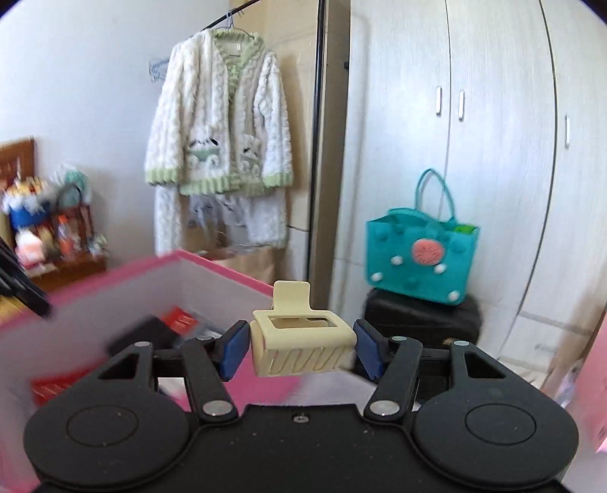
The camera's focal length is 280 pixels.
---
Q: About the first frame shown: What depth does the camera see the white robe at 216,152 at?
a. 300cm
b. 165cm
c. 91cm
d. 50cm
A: c
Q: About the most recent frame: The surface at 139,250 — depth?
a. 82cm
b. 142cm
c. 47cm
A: b
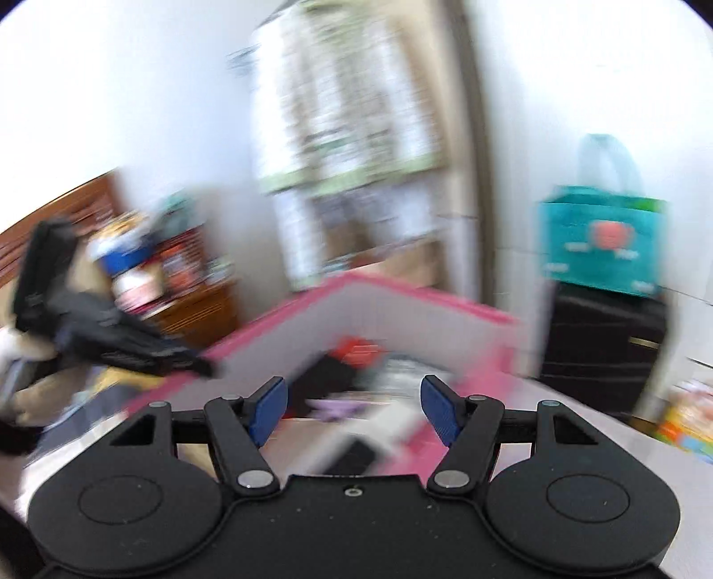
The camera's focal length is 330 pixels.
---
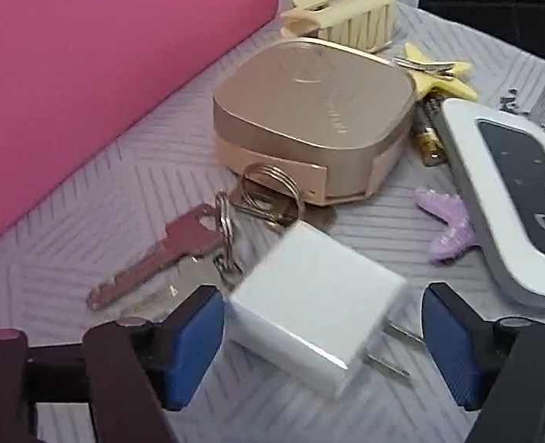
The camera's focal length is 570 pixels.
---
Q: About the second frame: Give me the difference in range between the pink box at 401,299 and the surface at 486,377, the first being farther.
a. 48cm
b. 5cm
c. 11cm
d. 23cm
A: c
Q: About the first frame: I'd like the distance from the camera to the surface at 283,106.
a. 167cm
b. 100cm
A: b
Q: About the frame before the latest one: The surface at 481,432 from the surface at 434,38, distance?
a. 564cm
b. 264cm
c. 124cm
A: c
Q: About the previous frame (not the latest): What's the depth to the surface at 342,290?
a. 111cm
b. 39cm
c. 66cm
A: b
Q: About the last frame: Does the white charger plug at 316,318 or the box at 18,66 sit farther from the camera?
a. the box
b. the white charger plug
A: a
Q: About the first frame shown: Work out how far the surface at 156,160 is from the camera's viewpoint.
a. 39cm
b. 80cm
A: b
